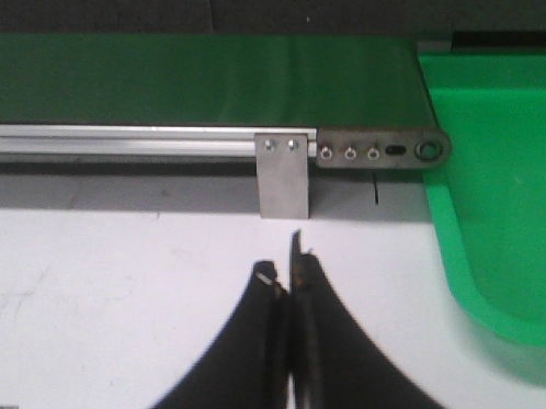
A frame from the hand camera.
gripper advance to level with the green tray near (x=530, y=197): 24.6 centimetres
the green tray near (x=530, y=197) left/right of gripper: right
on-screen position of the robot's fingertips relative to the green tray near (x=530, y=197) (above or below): below
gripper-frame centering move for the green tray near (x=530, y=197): right: 17.1 centimetres, down: 9.2 centimetres
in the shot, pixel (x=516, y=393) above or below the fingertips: below
